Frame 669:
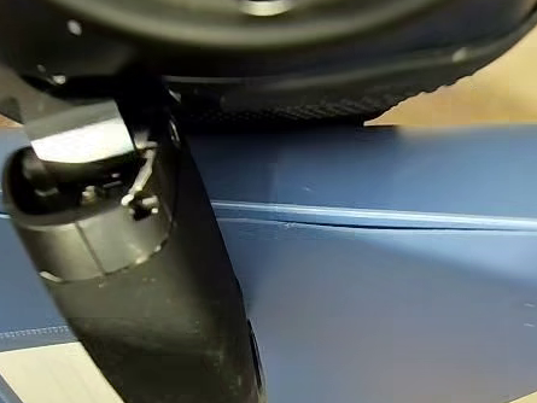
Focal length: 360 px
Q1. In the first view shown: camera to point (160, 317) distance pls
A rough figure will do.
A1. 60 millimetres.

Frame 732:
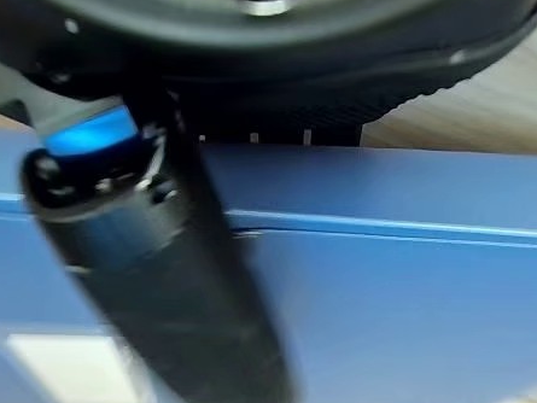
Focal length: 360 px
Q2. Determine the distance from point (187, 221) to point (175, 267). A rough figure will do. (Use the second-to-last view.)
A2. 8 millimetres.

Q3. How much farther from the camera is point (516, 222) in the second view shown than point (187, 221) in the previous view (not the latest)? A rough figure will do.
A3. 32 millimetres.

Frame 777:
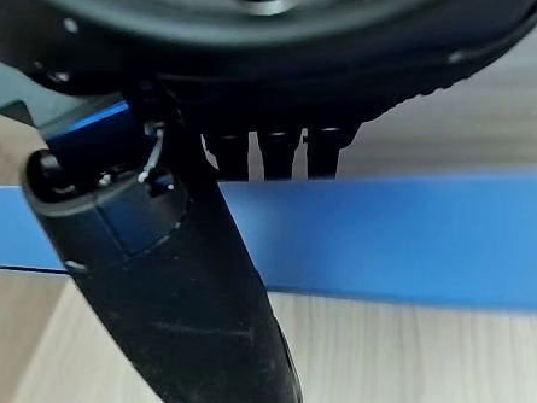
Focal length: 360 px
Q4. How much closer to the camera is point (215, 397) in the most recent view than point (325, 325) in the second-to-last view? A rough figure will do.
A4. 43 millimetres.

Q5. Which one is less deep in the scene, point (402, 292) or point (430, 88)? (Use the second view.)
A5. Point (430, 88).

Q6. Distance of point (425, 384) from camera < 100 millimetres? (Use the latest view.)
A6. No.

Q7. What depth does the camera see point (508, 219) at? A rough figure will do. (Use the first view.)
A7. 92 millimetres.

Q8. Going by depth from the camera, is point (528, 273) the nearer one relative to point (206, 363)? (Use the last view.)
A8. No.

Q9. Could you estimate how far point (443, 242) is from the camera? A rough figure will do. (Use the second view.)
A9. 93 millimetres.

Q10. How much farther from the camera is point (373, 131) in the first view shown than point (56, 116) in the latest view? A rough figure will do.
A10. 48 millimetres.

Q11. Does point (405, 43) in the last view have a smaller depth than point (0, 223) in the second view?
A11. Yes.

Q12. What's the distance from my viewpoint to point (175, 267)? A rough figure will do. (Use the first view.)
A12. 58 millimetres.

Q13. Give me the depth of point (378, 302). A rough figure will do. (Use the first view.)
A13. 107 millimetres.

